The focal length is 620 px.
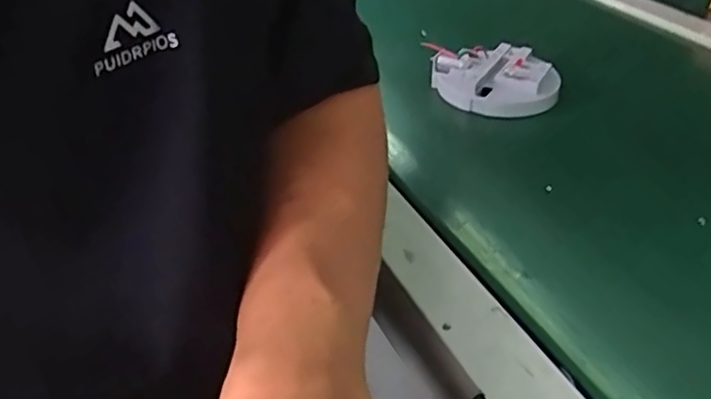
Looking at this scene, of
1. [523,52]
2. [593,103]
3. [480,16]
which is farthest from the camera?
[480,16]

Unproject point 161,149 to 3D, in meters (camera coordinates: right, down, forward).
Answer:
(-0.067, -0.017, 0.218)

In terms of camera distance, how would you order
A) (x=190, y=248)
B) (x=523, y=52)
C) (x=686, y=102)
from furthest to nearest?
(x=686, y=102), (x=523, y=52), (x=190, y=248)

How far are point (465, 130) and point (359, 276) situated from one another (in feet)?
0.904

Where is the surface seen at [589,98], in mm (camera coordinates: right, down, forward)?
(316, -136, 823)

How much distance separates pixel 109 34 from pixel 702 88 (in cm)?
62.8

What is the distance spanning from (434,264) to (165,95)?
0.191m

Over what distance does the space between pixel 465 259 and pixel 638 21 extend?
0.480m

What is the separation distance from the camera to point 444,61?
0.526 m

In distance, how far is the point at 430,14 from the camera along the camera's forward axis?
112.5 cm

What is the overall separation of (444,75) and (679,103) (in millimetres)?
330

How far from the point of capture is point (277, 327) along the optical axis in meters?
0.241

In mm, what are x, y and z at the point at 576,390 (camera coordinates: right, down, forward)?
(100, 86, 281)

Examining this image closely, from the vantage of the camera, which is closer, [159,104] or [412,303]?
[159,104]

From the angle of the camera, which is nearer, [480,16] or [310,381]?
[310,381]

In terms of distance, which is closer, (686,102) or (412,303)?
(412,303)

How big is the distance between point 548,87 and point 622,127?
35.6 cm

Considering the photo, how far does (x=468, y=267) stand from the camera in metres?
0.348

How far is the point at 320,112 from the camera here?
1.005 ft

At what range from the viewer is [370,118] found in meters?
0.342

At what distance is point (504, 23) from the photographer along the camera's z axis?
0.969 metres

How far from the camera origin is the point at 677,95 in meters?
0.673

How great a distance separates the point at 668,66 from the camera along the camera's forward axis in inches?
26.28
